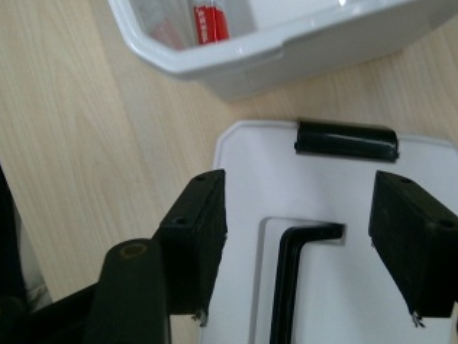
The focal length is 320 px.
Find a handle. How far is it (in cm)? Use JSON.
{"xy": [290, 279], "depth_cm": 20.5}
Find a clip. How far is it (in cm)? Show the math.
Location: (345, 138)
Edges: (297, 135), (398, 146)
Size in the image = √((398 - 297)² + (146 - 135)²) = 102 px
Real size ≈ 7.0 cm
Distance = focal length × real size / size in the image = 320 × 7.0 / 102 = 22.0 cm
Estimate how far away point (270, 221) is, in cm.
21.5
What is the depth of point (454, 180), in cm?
23.0
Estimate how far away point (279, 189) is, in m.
0.213
